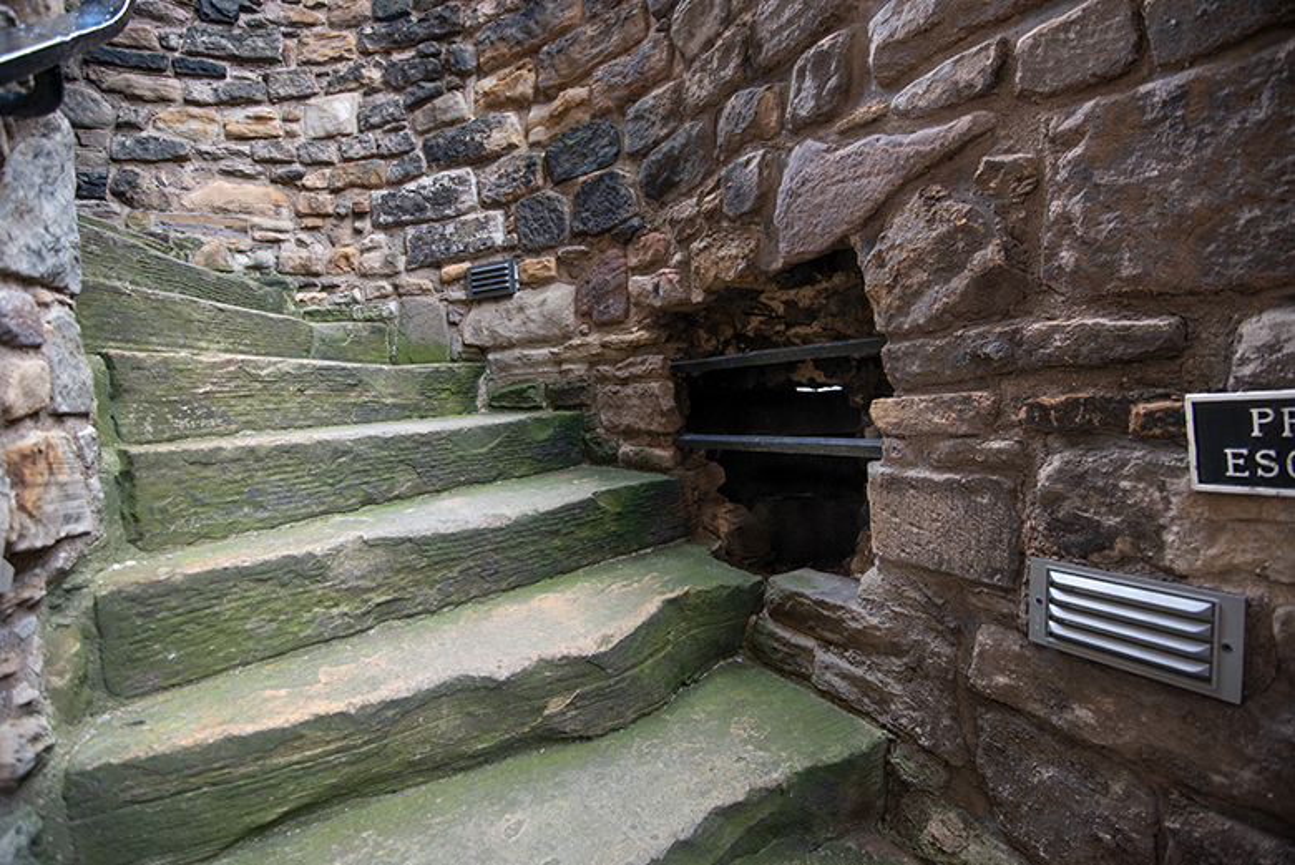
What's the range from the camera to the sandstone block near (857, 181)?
Maybe 40.3 inches.
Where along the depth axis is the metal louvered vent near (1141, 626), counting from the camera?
Somewhere near 30.2 inches.
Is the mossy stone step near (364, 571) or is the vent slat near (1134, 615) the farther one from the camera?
The mossy stone step is further.
